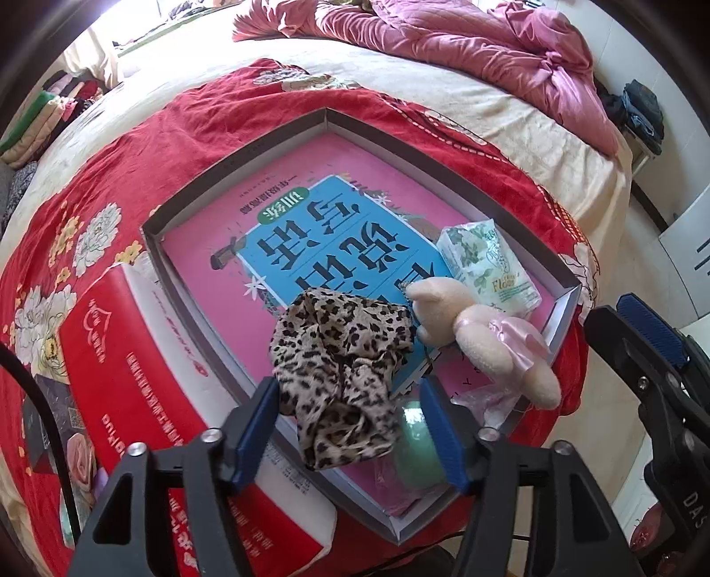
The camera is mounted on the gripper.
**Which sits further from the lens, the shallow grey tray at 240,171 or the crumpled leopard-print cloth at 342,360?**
shallow grey tray

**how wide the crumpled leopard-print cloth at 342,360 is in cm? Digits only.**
5.6

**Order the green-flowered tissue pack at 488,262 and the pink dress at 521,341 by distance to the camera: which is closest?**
pink dress

